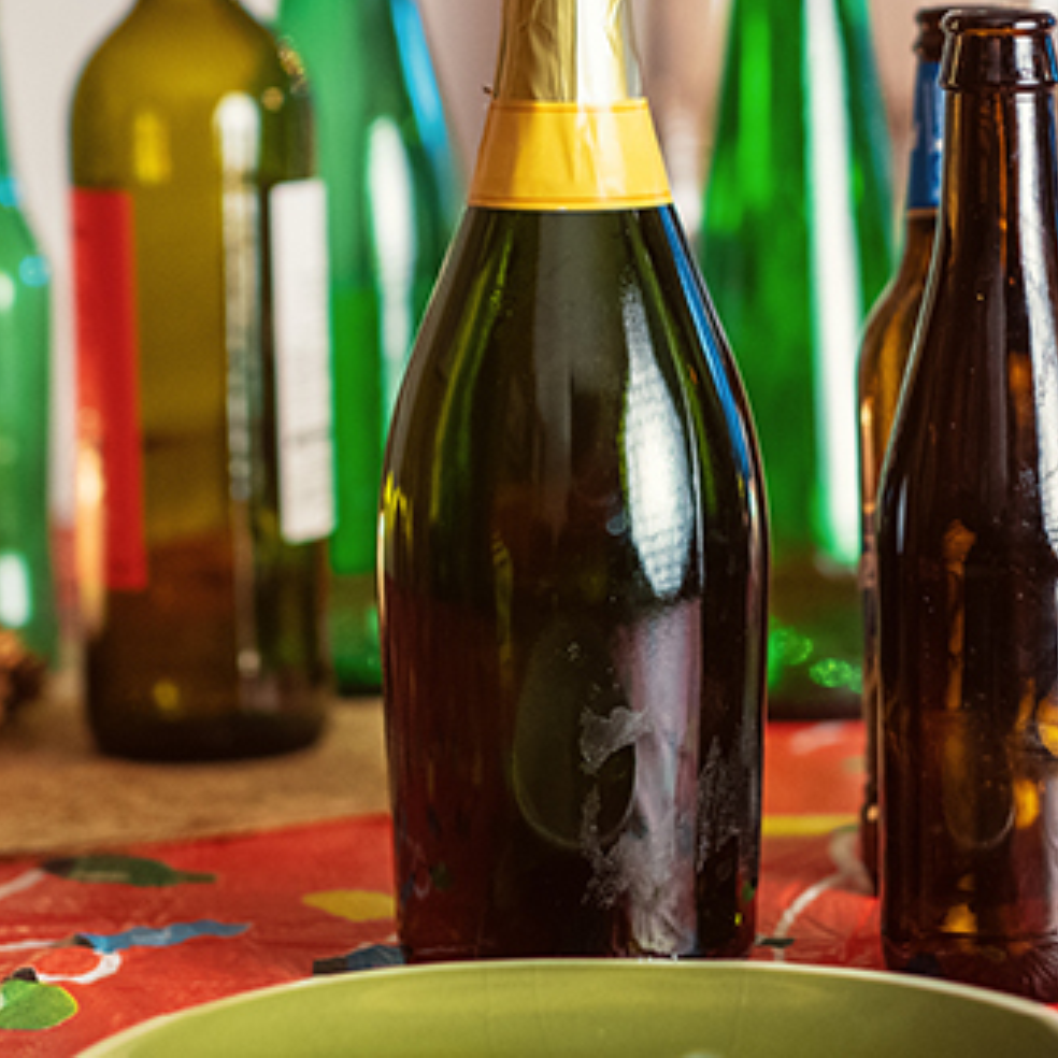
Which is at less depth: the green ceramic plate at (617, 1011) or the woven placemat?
green ceramic plate
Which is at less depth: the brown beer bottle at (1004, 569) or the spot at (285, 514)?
brown beer bottle at (1004, 569)
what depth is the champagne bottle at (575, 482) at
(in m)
0.973
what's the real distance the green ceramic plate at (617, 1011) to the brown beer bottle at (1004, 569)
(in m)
0.137
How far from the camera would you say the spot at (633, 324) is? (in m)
0.989
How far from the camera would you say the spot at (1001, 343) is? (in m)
0.968
